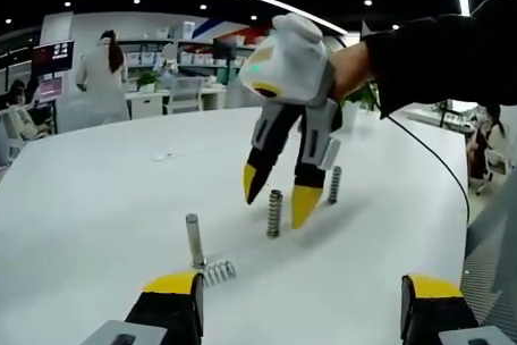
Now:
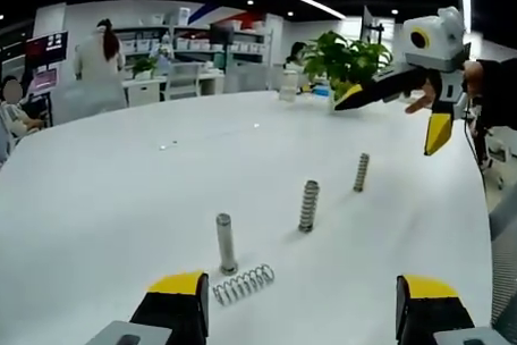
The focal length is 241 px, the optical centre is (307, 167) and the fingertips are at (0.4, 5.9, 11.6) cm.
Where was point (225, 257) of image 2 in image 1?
[194, 252]
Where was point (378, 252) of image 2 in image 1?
[350, 259]
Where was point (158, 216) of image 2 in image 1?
[147, 218]
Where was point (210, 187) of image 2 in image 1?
[196, 195]
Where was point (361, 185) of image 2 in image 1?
[334, 197]
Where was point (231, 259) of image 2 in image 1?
[200, 254]
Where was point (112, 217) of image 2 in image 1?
[108, 217]
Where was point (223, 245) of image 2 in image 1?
[193, 242]
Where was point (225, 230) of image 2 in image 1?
[193, 228]
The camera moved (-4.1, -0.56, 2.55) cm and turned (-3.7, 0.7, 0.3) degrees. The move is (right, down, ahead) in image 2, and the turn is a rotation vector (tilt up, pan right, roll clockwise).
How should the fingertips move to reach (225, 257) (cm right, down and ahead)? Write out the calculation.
Same point in image 1: (194, 252)
Lens distortion: too large to triangulate
Estimated depth ≈ 18.0 cm
Right of the camera ≈ -6.8 cm
Down from the camera ≈ 7.4 cm
Offset = (right, down, depth) - fingertips = (-6.8, 7.4, 18.0) - (0.4, 5.9, 11.6) = (-7.2, 1.5, 6.4) cm
If I closed now, would that point be between the fingertips? no
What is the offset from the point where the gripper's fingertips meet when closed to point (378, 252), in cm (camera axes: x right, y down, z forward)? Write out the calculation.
Same point in image 1: (350, 259)
Lens distortion: too large to triangulate
Estimated depth ≈ 23.3 cm
Right of the camera ≈ 7.4 cm
Down from the camera ≈ 8.9 cm
Offset = (right, down, depth) - fingertips = (7.4, 8.9, 23.3) - (0.4, 5.9, 11.6) = (7.0, 3.0, 11.7) cm
If I closed now, would that point be between the fingertips? no
